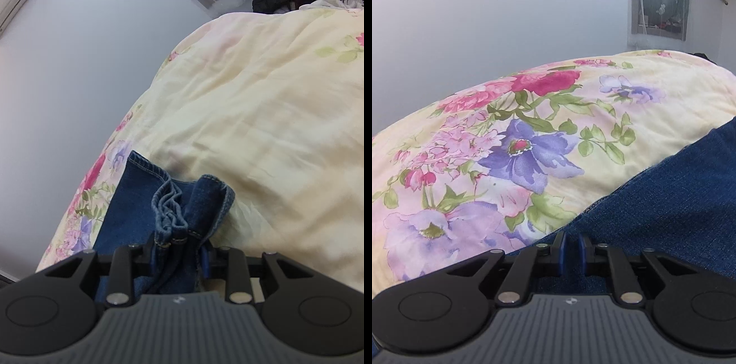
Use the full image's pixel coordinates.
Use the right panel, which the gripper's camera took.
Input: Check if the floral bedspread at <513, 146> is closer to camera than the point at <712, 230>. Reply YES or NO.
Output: NO
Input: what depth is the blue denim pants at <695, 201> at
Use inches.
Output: Its depth is about 5 inches.
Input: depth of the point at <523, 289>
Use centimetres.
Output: It's roughly 6 centimetres from the lens.
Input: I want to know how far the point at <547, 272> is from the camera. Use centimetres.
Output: Looks like 9 centimetres.
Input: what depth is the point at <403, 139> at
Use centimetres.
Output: Close to 29 centimetres.
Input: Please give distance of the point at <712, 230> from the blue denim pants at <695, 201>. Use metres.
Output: The distance is about 0.03 metres.
